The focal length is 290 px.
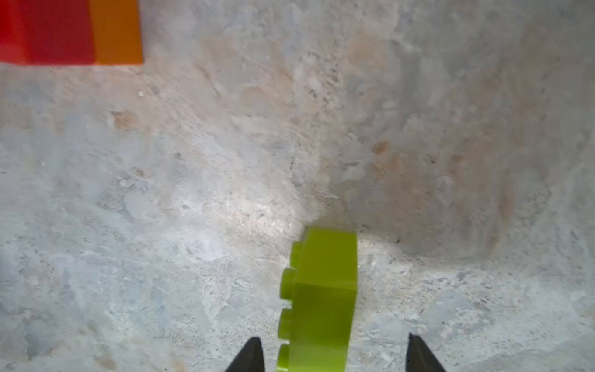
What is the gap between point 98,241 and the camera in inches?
5.49

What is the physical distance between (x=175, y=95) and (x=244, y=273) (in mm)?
71

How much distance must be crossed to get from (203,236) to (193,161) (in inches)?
1.18

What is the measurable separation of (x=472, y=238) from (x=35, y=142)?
17.5 centimetres

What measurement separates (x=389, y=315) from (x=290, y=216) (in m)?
0.060

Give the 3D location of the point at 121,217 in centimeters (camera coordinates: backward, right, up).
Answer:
(-13.3, -7.3, -1.2)

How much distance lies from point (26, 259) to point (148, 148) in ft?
0.282

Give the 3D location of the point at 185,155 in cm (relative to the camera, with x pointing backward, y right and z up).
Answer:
(-11.8, -4.2, 1.1)

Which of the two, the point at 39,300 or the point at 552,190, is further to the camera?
the point at 39,300

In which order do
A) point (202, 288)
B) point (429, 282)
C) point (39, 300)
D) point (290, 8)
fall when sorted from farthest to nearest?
point (39, 300)
point (202, 288)
point (429, 282)
point (290, 8)

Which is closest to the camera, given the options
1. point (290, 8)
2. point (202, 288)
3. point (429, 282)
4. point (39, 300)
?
point (290, 8)

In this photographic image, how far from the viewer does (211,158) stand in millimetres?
116

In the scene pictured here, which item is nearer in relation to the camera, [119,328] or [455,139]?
[455,139]

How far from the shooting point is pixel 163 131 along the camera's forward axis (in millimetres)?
116

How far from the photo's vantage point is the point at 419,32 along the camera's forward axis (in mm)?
88

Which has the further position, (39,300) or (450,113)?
(39,300)

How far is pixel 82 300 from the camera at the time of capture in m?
0.154

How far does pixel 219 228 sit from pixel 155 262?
35 mm

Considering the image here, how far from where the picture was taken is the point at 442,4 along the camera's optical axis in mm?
84

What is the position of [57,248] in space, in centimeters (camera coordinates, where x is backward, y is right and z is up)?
(-14.5, -10.6, -2.6)

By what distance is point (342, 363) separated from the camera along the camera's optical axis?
96mm

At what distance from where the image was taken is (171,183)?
0.123 metres

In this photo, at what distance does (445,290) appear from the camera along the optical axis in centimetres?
11.6
